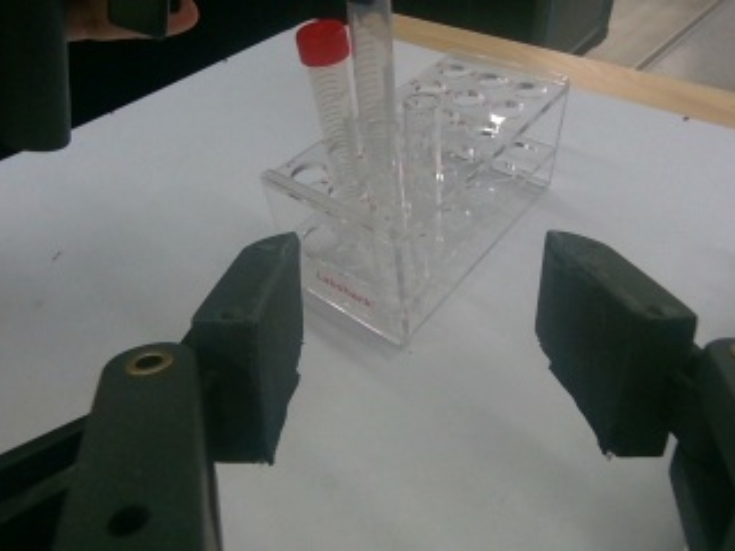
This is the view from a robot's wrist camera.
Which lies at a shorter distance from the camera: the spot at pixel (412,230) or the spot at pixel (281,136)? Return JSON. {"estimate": "spot at pixel (412,230)"}
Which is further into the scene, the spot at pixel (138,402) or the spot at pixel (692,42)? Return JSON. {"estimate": "spot at pixel (692,42)"}
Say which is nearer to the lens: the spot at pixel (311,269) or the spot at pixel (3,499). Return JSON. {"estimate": "spot at pixel (3,499)"}
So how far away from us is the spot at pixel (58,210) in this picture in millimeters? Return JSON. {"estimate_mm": 354}
